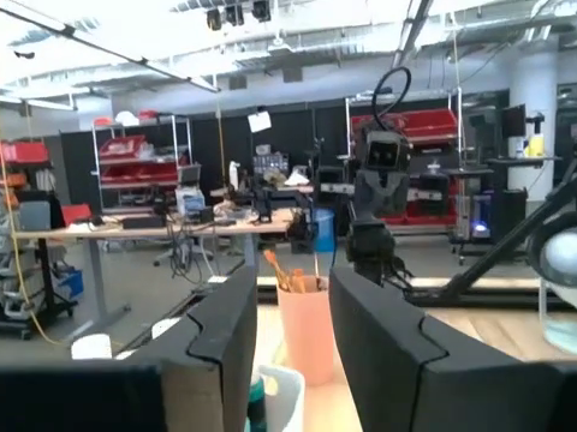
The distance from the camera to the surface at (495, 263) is 0.72 metres.
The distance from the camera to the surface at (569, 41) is 4.44 metres.
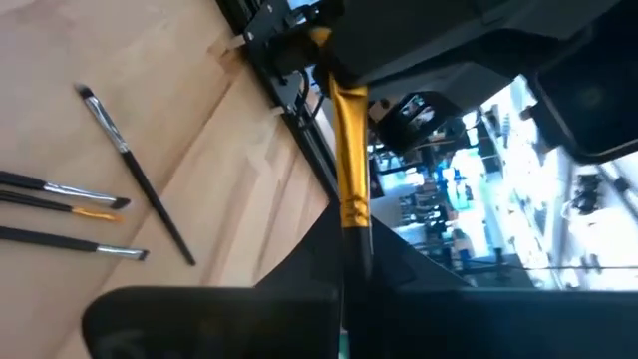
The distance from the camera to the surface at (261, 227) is 0.38 metres.
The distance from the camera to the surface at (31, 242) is 0.17 metres.
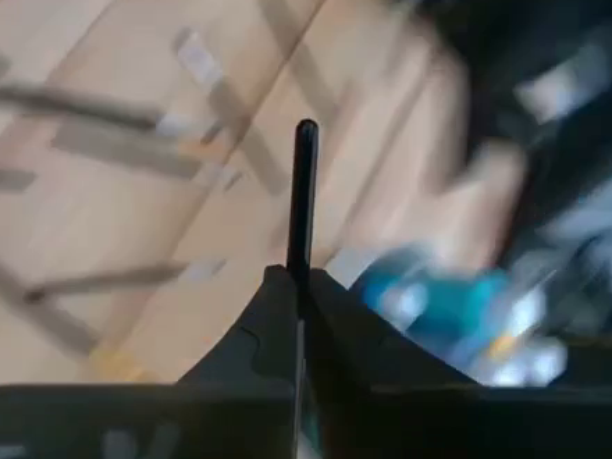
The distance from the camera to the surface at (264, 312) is 0.08 metres.
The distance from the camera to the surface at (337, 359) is 0.07 metres.
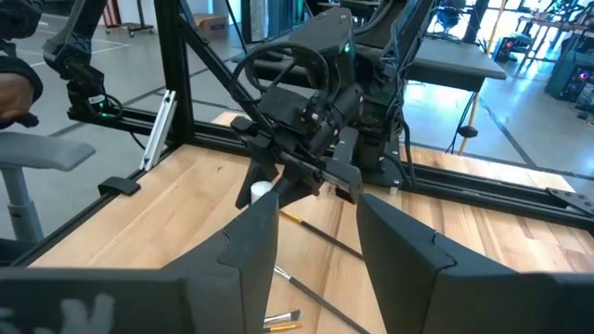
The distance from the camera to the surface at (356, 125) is 0.51 metres.
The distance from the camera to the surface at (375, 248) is 0.09 metres.
